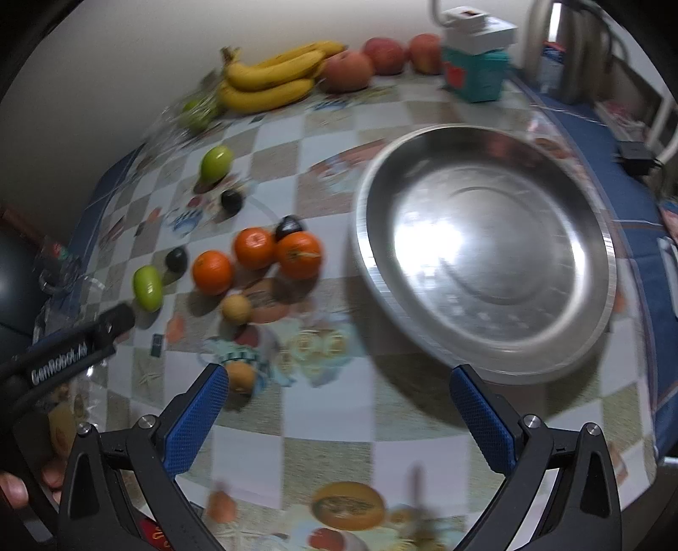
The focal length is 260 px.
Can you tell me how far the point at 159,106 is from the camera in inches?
15.17

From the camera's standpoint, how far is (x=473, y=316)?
17.2 centimetres

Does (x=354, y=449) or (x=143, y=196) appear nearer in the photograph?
(x=354, y=449)

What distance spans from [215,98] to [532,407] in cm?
58.1

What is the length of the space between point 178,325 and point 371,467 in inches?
8.57

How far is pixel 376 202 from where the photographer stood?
0.642ft

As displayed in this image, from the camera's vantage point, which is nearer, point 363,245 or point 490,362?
point 490,362

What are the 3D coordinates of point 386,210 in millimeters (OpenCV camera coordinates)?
(40, -67, 204)

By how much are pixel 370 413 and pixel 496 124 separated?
349 millimetres

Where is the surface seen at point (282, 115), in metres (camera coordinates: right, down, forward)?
(-0.079, -0.255, 0.308)

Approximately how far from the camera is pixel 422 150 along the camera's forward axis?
8.21 inches

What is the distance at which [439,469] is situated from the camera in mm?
137

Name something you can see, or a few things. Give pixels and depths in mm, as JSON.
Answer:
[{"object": "steel bowl", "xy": [482, 251], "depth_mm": 187}]

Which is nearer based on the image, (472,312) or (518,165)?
(472,312)

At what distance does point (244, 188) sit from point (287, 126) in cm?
11.3

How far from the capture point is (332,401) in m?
0.174

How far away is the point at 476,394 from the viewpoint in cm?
8.2

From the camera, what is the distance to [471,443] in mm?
140
